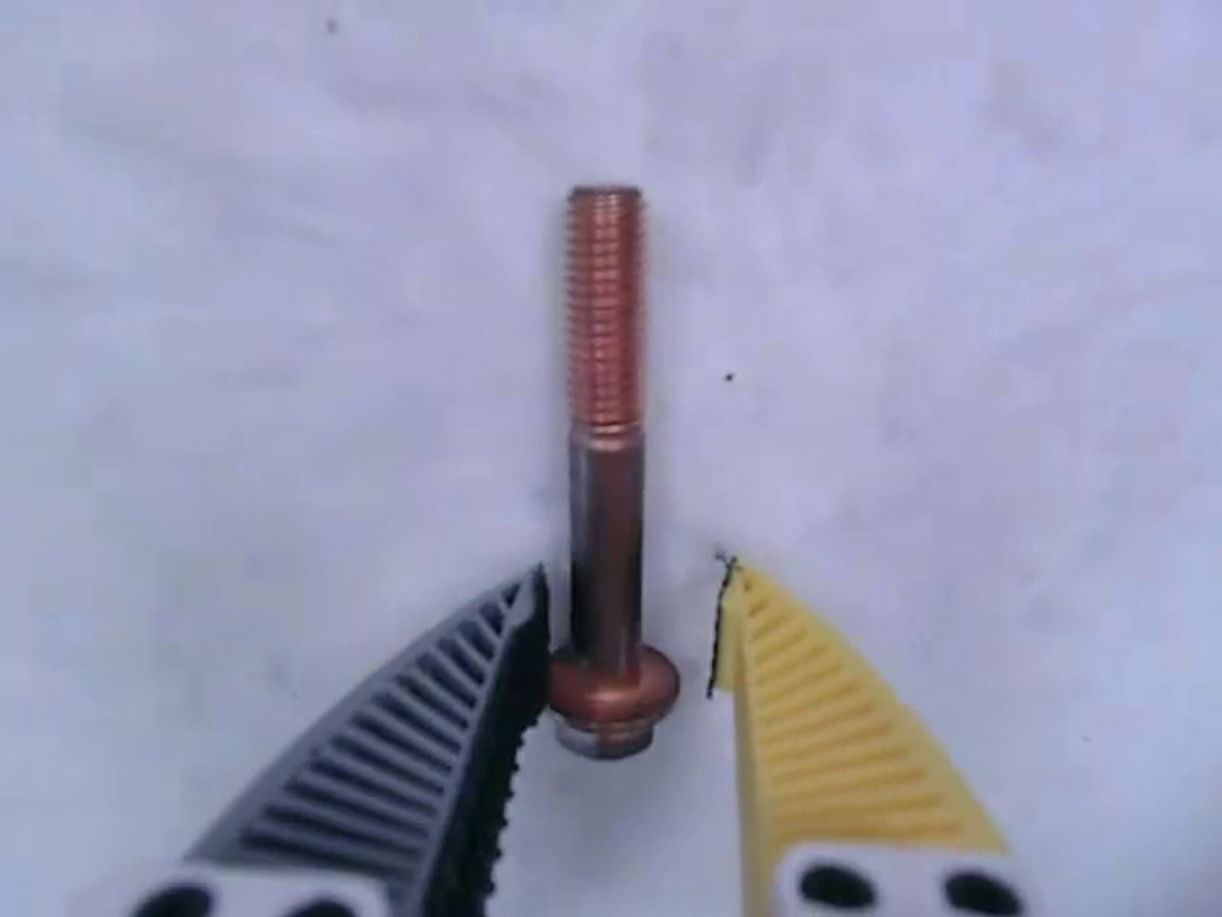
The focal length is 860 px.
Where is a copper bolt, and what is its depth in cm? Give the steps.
Position in the image: (606, 461)
Edge pixels: (613, 186), (613, 759)
Size in the image = 759 - 186 = 573 px
Physical size ≈ 7.9 cm
Distance = focal length × physical size / size in the image = 860 × 7.9 / 573 = 11.9 cm
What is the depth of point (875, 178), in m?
0.117
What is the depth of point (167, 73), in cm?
10.6
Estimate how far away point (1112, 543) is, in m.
0.141
